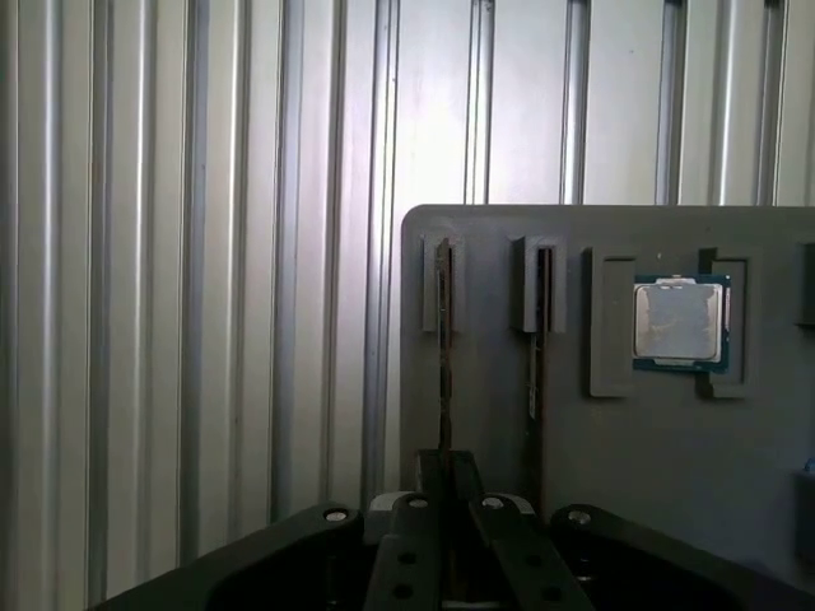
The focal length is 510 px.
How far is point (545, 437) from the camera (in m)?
0.19
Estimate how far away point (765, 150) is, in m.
0.20
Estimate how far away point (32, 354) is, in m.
0.21
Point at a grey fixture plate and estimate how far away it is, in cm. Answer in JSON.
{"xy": [697, 457], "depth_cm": 20.1}
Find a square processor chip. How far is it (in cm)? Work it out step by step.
Location: (680, 311)
Edge pixels: (680, 371), (682, 276)
Apparent size = √((682 − 680)² + (371 − 276)²) = 95 px
True size ≈ 3.7 cm
Distance = focal length × true size ÷ apparent size = 510 × 3.7 ÷ 95 = 19.9 cm
